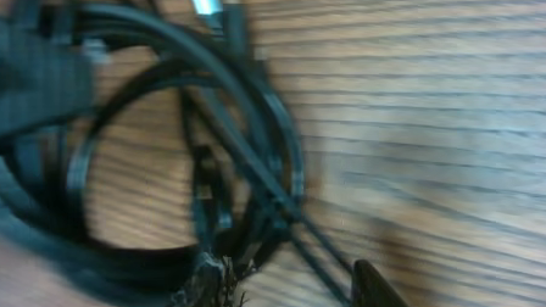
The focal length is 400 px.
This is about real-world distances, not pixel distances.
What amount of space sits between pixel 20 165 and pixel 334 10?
0.13 m

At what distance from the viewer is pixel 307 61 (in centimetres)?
17.2

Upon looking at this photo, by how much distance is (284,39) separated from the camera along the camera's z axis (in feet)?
0.58

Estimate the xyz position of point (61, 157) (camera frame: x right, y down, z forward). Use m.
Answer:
(-0.059, 0.001, 0.114)

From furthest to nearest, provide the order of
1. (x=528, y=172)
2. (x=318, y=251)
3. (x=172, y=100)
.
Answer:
(x=172, y=100) → (x=318, y=251) → (x=528, y=172)

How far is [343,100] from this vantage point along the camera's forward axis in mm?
166

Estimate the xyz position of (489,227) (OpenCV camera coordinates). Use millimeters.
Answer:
(81, 27, 143)

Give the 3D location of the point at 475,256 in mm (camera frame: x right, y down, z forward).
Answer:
(76, 38, 144)

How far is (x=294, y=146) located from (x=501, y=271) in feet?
0.29

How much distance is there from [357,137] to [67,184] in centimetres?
10.5

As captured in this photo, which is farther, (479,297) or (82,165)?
(479,297)

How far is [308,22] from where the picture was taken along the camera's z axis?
173mm

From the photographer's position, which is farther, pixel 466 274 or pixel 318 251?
pixel 318 251

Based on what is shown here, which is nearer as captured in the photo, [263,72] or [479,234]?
[479,234]

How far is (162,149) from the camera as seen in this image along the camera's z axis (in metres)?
0.20

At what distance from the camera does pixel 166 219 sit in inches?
7.60

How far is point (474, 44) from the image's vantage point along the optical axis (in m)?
0.15

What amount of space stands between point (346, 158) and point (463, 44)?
6.5 centimetres

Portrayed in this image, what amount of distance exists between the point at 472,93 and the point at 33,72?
145 millimetres

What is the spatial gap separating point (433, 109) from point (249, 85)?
7.3 centimetres

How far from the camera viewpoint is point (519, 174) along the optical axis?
140mm

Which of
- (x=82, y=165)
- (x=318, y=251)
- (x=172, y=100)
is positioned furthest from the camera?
(x=172, y=100)

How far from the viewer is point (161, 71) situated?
0.14 meters
